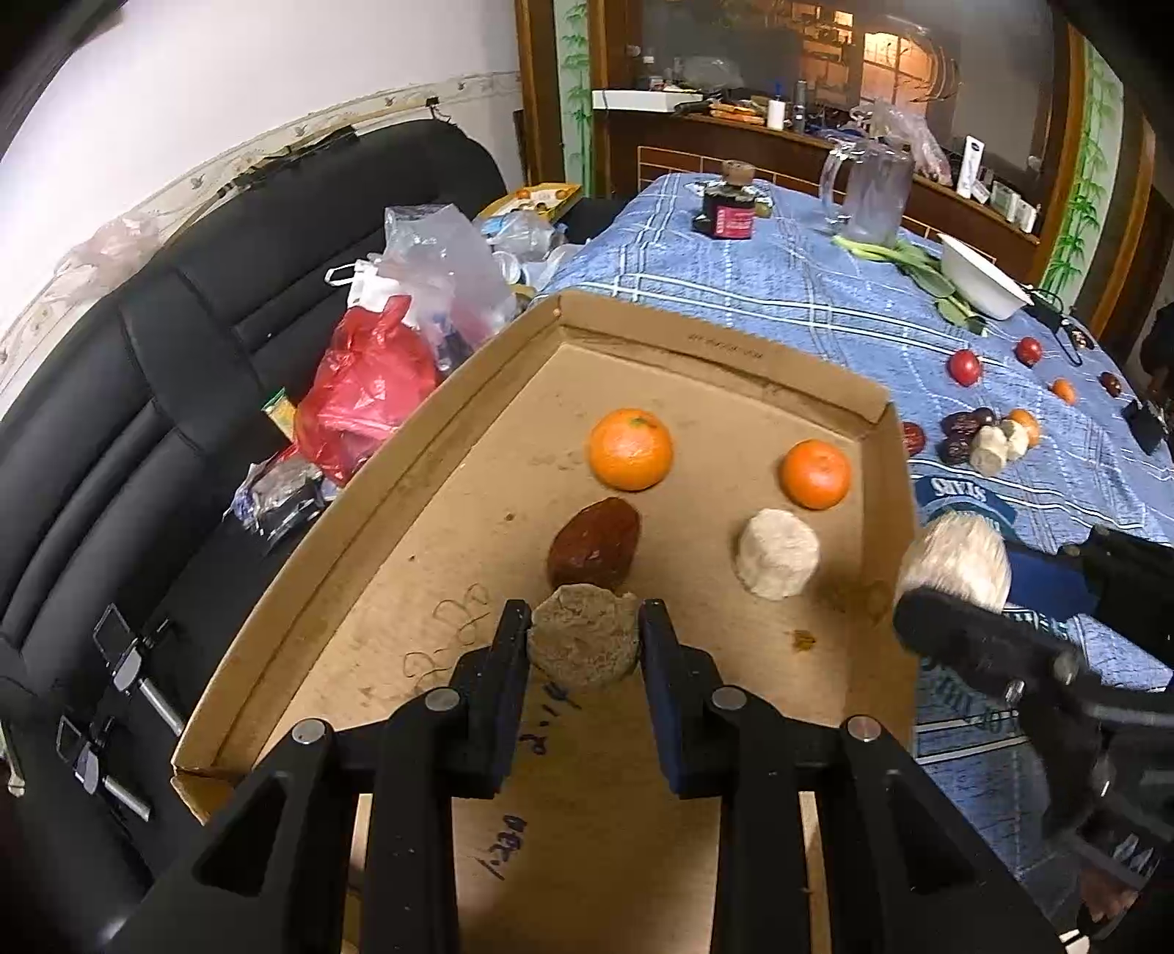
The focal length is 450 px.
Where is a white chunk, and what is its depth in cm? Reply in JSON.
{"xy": [954, 558], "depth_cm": 8.3}
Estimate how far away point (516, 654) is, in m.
0.097
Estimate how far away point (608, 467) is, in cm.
18.2
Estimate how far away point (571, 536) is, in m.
0.156
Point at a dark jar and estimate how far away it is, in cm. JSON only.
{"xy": [731, 210], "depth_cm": 38.1}
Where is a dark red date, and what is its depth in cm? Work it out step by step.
Position in the image: (595, 547)
Edges: (553, 541), (637, 545)
Size in pixels = sqrt((637 - 553)^2 + (545 - 541)^2) = 84 px
Real size: about 3.1 cm
Distance = focal length * real size / size in pixels = 450 * 3.1 / 84 = 16.6 cm
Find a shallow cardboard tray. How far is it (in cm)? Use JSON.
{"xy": [367, 588], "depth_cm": 16.6}
